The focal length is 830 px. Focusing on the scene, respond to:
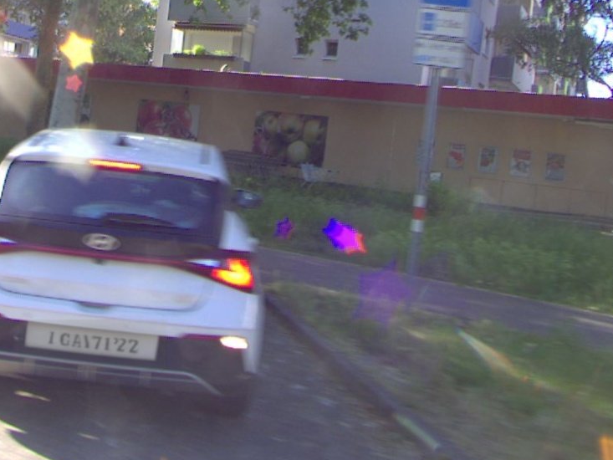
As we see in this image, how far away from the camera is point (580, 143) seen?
28.8m

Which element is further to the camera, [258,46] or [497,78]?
[497,78]

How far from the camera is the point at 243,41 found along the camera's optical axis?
3519cm

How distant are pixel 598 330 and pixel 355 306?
2337 mm

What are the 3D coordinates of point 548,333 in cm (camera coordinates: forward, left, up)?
(731, -195, -80)

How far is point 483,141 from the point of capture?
29.8 metres

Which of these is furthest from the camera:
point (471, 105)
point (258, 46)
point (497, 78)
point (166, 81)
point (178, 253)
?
point (497, 78)

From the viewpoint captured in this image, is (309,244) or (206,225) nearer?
(206,225)

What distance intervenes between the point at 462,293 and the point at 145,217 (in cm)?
527

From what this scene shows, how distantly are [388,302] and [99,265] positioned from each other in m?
4.14

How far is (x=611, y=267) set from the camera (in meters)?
11.2

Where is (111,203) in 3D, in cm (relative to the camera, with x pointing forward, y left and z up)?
(443, 107, 13)

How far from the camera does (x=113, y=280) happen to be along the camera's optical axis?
409cm

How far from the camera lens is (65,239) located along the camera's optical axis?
13.2 ft

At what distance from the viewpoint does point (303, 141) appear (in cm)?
3203

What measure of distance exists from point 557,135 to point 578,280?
20013mm

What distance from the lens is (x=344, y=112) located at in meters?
31.5

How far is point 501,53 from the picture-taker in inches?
1832

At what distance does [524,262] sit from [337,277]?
239cm

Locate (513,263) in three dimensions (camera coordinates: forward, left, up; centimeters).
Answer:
(1003, -232, -35)

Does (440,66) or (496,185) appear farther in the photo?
(496,185)

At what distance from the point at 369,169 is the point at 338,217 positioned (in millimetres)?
17487

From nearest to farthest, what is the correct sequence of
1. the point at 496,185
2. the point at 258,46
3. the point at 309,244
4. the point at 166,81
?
the point at 309,244 → the point at 496,185 → the point at 166,81 → the point at 258,46
